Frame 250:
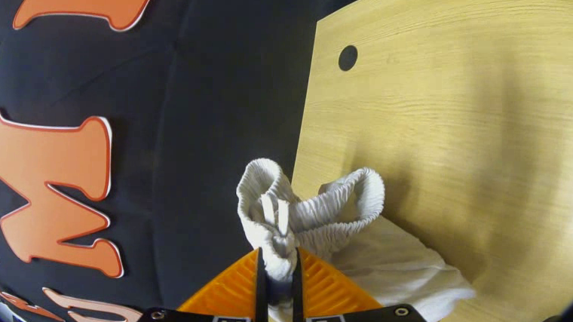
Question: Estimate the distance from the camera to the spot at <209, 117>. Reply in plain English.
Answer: Depth: 16.0 inches.

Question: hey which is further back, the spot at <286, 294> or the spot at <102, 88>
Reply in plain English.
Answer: The spot at <102, 88> sits farther back.

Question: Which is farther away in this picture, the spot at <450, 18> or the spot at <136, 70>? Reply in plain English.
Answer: The more distant is the spot at <136, 70>.

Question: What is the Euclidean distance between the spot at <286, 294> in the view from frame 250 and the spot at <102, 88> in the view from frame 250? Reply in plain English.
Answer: That's roughly 15.9 inches.

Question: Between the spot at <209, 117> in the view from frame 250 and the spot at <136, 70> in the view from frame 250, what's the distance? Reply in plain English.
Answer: It comes to 6.4 inches.

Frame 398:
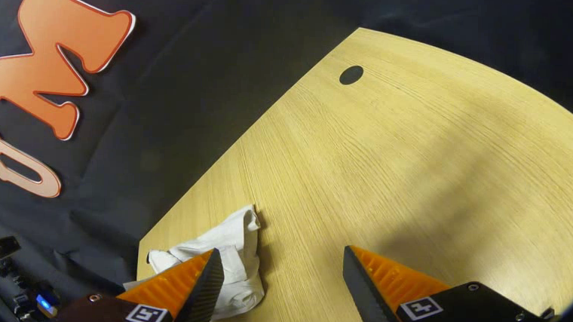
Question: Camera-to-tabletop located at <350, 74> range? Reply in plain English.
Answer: Roughly 17.0 inches from the viewpoint.

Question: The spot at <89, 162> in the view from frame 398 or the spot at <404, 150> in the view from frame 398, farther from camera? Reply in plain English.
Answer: The spot at <89, 162> in the view from frame 398.

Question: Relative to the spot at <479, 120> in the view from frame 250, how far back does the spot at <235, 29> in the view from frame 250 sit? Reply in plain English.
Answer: Roughly 8.8 inches farther from the camera.

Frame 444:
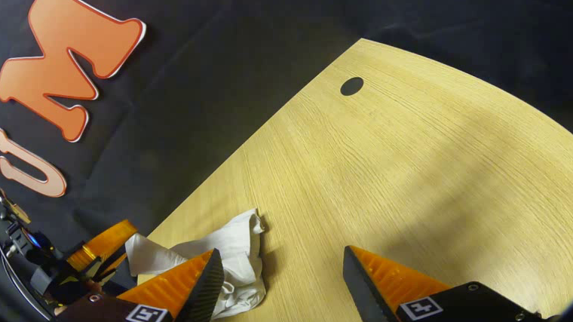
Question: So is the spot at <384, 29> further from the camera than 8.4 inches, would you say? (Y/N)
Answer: Y

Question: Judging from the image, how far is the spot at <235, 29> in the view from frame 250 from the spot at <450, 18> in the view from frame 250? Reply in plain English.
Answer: The distance is about 14.3 inches.

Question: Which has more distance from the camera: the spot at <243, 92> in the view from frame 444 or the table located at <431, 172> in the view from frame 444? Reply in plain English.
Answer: the spot at <243, 92> in the view from frame 444

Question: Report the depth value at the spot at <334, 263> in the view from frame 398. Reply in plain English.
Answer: 10.8 inches.

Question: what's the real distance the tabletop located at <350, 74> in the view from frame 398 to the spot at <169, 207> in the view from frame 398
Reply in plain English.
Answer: Somewhere around 27.5 inches.

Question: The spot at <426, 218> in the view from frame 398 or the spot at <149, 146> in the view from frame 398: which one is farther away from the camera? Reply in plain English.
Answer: The spot at <149, 146> in the view from frame 398.

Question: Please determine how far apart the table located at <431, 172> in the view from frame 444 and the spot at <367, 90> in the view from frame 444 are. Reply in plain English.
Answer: Around 9.1 inches, point to point.

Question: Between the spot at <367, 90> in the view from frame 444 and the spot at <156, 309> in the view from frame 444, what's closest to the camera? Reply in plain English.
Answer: Should be the spot at <156, 309> in the view from frame 444.

